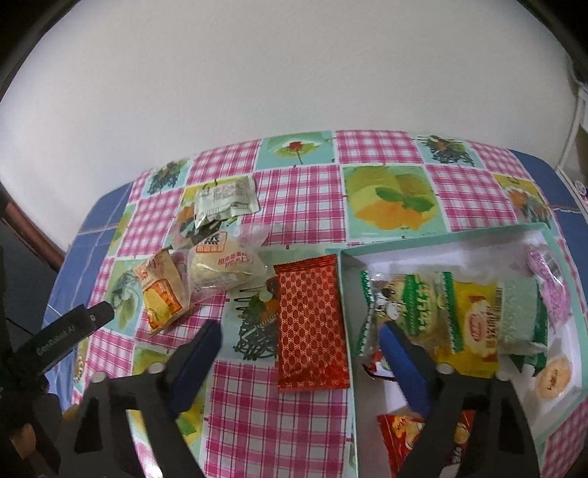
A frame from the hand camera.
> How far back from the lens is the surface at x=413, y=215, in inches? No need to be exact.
I'd estimate 9 inches.
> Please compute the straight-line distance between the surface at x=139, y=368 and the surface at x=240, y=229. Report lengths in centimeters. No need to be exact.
Around 21 centimeters, point to point.
